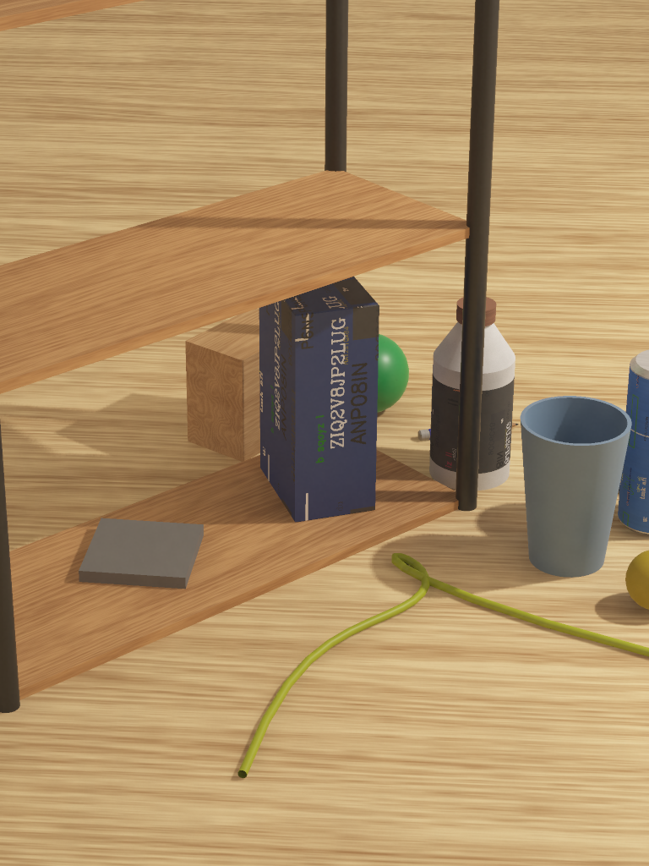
Operator: How far apart, point to point, are the cup located at x=571, y=480 and the tile located at x=142, y=553? Answer in a sentence.
Robot: The vector from the cup located at x=571, y=480 to the tile located at x=142, y=553 has a length of 0.31 m.
Operator: width check, the cup located at x=571, y=480 vs 0.2 m: is it wider
Yes or no?
Robot: no
Operator: Report the longest visible dimension of the cup located at x=571, y=480. Answer in a sentence.
Robot: Lengthwise, the cup located at x=571, y=480 comes in at around 0.13 m.
